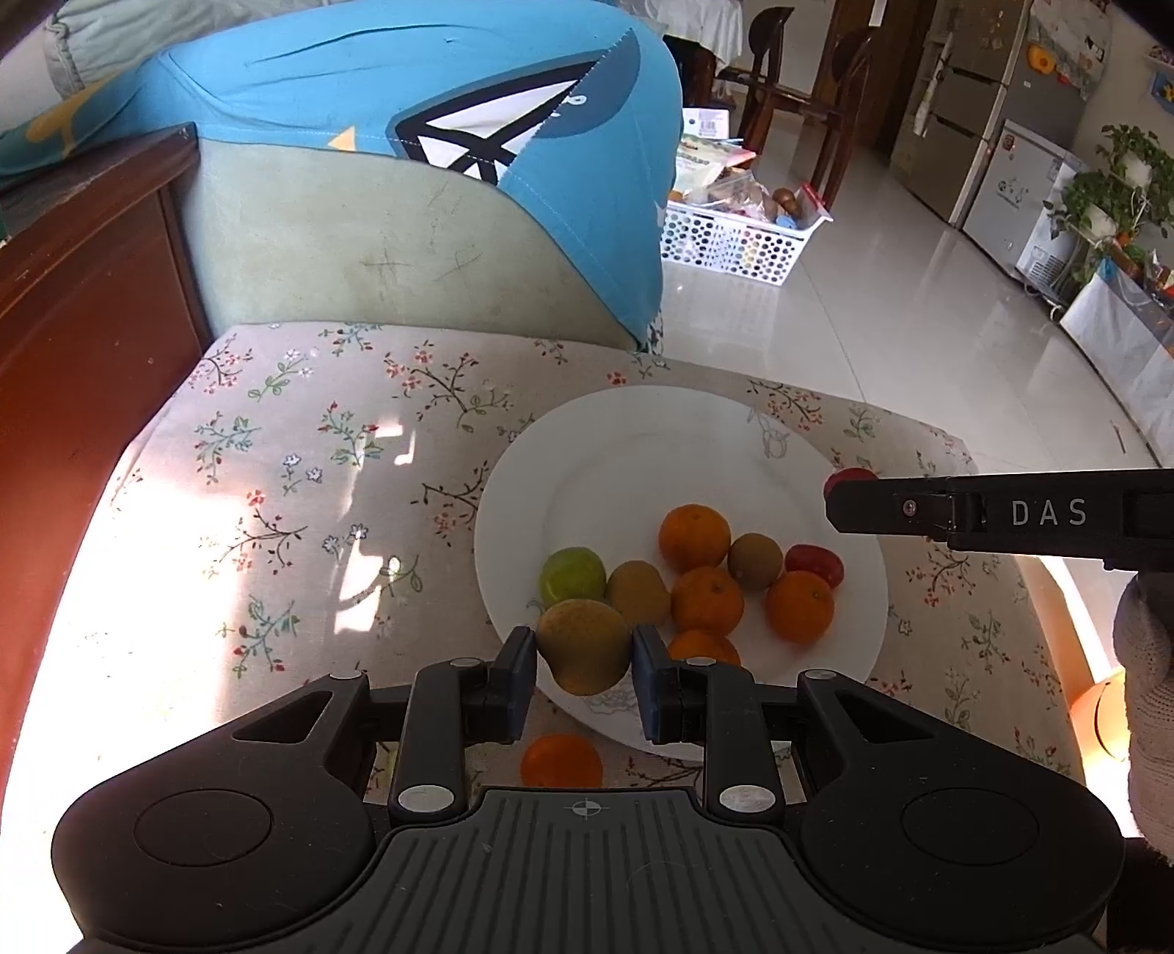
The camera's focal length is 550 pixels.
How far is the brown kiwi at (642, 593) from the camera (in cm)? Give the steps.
Physical size ≈ 2.6 cm
Endpoints: (605, 593), (669, 593)
Size in the image = 669 - 605 = 64 px
Distance from the camera = focal length × physical size / size in the image = 550 × 2.6 / 64 = 22.3 cm
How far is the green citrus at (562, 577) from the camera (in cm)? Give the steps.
Physical size ≈ 2.7 cm
Endpoints: (538, 581), (605, 571)
Size in the image = √((605 - 538)² + (581 - 571)²) = 68 px
Distance from the camera = focal length × physical size / size in the image = 550 × 2.7 / 68 = 21.8 cm
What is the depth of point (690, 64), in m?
1.672
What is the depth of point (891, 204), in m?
2.064
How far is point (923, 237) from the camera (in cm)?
183.6
